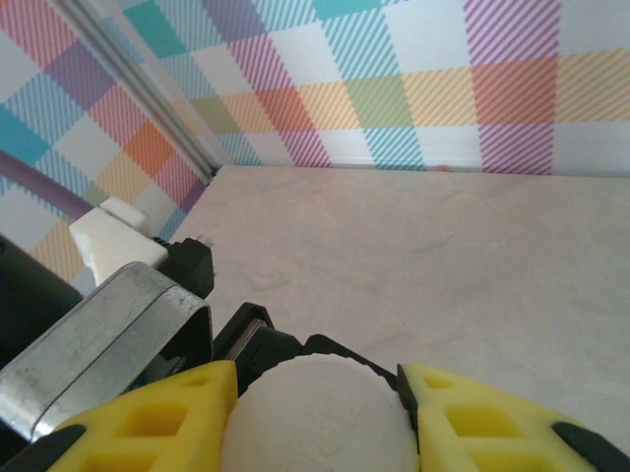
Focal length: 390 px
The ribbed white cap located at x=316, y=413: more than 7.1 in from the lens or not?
no
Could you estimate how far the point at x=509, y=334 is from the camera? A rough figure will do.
42 cm
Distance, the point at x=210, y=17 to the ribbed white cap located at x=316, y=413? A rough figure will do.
62 cm
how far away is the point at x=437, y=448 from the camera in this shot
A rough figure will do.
6 cm
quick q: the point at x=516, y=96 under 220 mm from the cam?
no
